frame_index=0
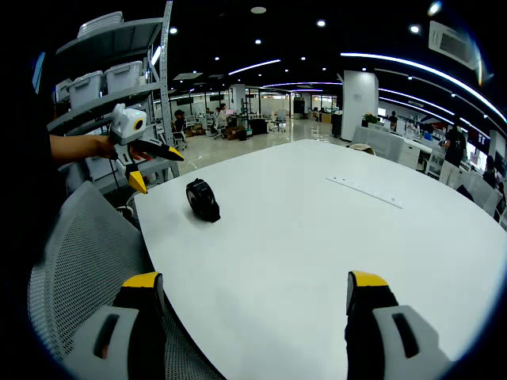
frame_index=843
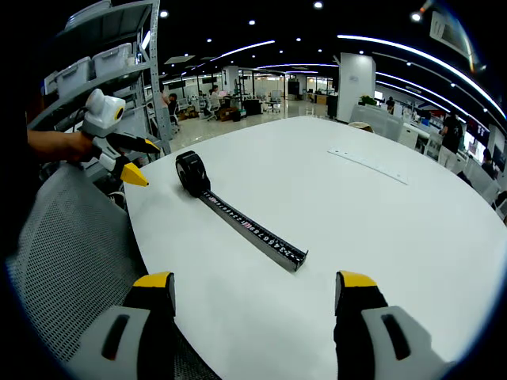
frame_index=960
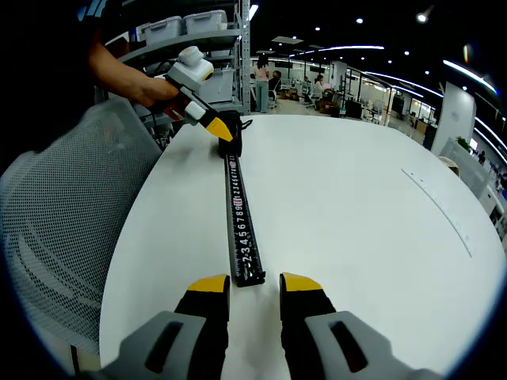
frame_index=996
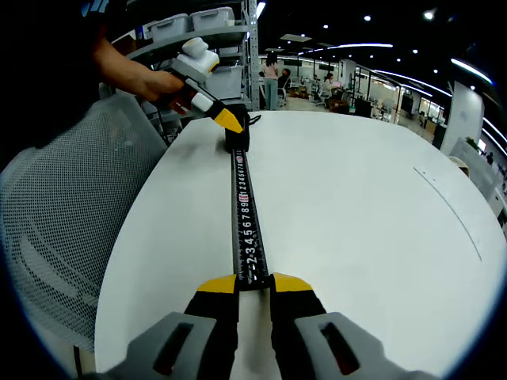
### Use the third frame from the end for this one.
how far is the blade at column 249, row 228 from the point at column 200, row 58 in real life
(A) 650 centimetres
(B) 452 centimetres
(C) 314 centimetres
A

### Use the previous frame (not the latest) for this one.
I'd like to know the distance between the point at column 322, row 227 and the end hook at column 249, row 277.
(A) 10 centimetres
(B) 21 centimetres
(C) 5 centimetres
A

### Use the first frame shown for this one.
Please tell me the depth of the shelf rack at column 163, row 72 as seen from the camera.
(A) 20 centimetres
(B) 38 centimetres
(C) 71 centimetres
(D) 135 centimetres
C

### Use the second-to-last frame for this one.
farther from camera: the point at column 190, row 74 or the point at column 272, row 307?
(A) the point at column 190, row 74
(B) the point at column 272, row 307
A

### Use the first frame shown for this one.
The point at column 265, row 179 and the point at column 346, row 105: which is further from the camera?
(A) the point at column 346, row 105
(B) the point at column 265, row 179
A

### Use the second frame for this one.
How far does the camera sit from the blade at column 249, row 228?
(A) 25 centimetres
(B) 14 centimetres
A

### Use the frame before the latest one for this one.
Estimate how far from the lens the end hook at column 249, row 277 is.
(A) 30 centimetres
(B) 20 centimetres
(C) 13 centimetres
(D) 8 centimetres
C

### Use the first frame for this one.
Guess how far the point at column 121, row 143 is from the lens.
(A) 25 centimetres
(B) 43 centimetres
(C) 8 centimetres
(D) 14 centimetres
A

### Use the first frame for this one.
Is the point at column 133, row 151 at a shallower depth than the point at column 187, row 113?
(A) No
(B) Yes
B

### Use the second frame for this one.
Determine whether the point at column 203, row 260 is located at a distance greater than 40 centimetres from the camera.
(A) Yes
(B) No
B

